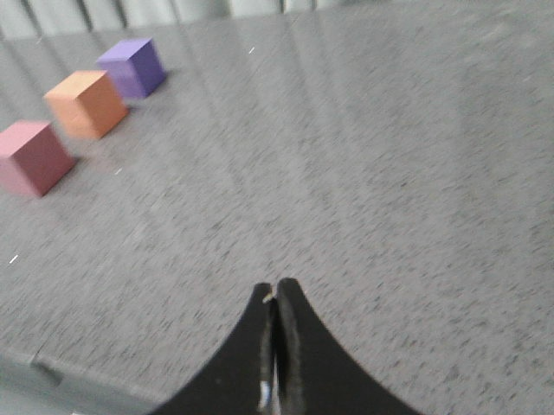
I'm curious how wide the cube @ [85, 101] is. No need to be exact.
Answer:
approx. 3 inches
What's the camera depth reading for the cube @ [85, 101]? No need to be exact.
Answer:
approx. 21 inches
